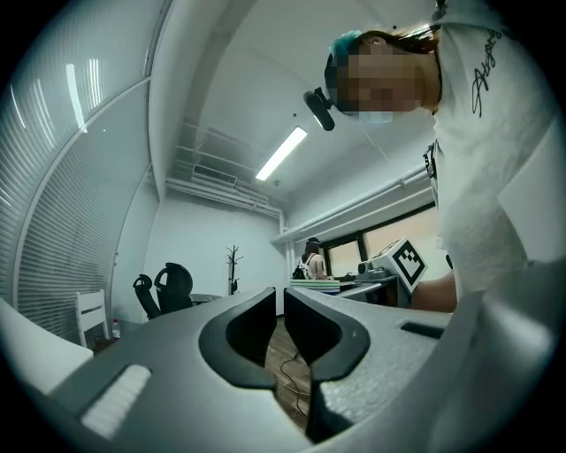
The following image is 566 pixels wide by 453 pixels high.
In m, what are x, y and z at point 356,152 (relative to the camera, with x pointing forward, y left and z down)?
(2.515, -1.628, -1.478)

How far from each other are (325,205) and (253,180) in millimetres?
1919

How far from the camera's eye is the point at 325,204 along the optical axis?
2982 mm

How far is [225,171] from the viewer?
2.982 meters

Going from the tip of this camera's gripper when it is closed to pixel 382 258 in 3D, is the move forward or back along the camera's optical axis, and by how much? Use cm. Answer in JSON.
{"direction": "forward", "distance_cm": 6.0}

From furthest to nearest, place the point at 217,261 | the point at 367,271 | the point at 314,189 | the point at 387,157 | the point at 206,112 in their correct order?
the point at 314,189 → the point at 217,261 → the point at 387,157 → the point at 206,112 → the point at 367,271

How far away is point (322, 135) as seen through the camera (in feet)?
7.513

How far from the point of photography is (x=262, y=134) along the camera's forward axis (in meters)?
2.248

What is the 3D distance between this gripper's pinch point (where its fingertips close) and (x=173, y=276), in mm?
841

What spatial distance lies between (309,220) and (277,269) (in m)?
1.650

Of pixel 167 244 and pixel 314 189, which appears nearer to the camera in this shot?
pixel 167 244

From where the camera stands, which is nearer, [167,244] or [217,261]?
[167,244]

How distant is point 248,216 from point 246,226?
1.089 ft

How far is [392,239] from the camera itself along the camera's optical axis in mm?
2044

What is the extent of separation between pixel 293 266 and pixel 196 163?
3449 mm

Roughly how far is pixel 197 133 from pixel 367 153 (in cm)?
332.4

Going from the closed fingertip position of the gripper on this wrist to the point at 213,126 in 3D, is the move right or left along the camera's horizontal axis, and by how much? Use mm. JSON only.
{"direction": "left", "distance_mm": 1221}

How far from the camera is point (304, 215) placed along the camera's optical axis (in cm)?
345.2

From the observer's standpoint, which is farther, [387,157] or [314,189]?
[314,189]

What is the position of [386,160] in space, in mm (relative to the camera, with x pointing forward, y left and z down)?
(2005, -1957, -1120)

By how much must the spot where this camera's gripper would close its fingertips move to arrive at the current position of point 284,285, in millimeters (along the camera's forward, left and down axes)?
(3256, -59, 1674)

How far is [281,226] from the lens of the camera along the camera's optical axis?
141.00 inches

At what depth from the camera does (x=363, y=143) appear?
2.347 m

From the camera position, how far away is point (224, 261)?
269.3 cm

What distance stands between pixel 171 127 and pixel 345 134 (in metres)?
3.029

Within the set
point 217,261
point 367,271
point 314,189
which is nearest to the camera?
point 367,271

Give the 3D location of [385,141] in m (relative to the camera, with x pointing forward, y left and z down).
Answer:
(2.025, -2.031, -1.565)
